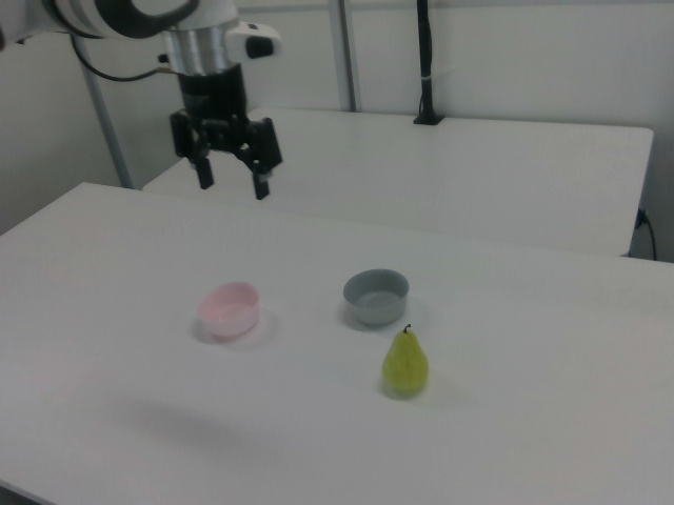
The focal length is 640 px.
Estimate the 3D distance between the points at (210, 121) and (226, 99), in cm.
5.1
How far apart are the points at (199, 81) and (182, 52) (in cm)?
3.9
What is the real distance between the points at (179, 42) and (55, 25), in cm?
12.7
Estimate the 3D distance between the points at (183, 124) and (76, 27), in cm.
18.9
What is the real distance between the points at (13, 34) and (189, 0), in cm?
17.9
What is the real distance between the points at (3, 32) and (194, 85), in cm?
19.4
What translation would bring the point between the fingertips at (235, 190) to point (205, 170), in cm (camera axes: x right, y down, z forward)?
-4.0, -2.7, 0.7
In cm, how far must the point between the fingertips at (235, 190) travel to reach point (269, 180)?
6.1
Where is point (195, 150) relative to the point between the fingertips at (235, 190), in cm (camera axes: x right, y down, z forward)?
-4.6, -4.8, -2.7
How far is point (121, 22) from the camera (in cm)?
60.8
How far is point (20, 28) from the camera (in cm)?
64.6
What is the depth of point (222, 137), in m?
0.770
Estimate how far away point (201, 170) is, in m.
0.838
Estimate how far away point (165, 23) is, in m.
0.642
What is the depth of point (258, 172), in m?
0.782
